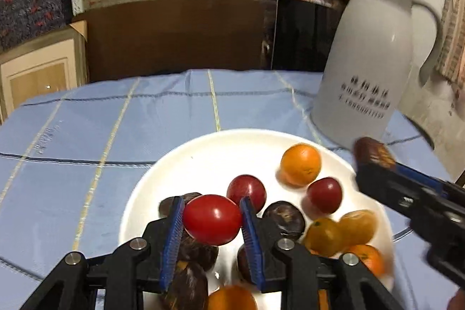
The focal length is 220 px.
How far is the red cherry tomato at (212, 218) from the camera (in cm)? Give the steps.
True size ≈ 2.6 cm
Edges: (212, 194), (212, 245)
Apparent size = 245 - 194 = 51 px
Depth = focal length · true size / apparent size = 220 · 2.6 / 51 = 11.2 cm
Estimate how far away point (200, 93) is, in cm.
39.2
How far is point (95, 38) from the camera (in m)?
0.797
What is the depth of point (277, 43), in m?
0.914
